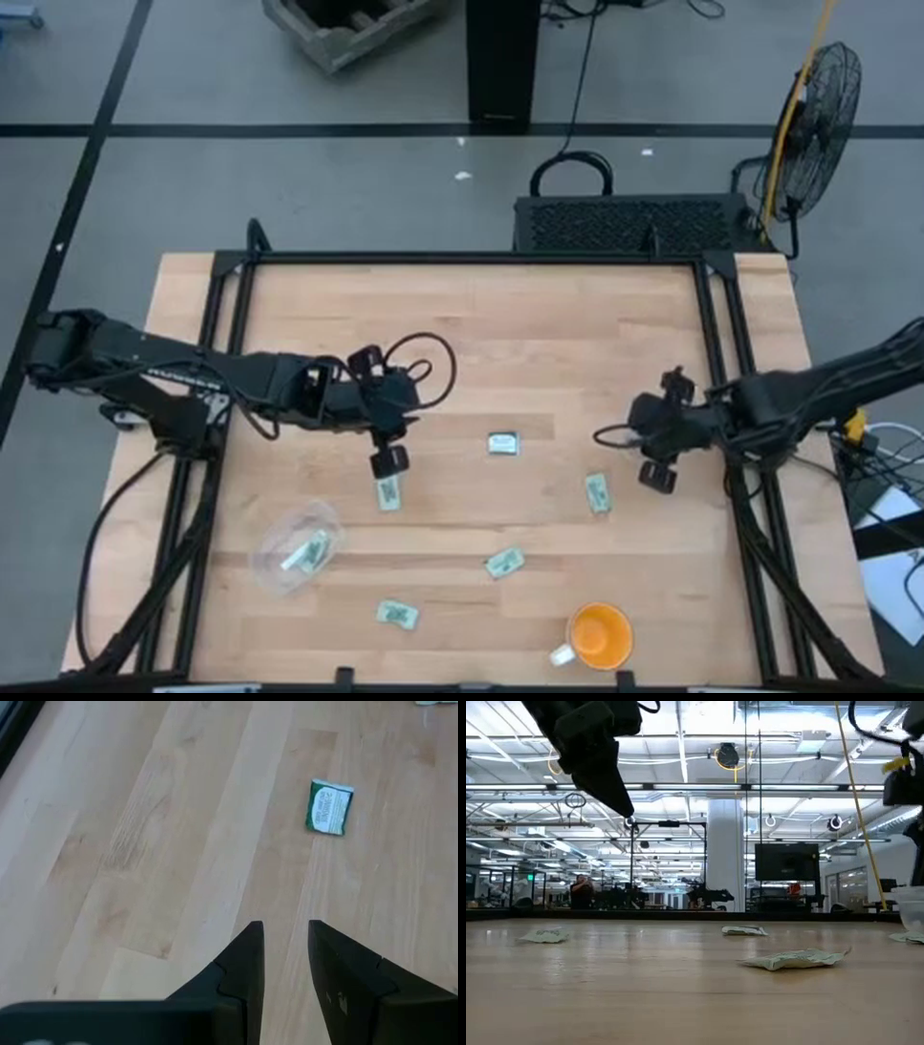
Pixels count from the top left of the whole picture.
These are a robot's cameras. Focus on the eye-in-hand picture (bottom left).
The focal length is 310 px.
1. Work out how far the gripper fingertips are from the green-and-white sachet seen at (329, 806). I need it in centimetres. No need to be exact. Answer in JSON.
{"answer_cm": 20}
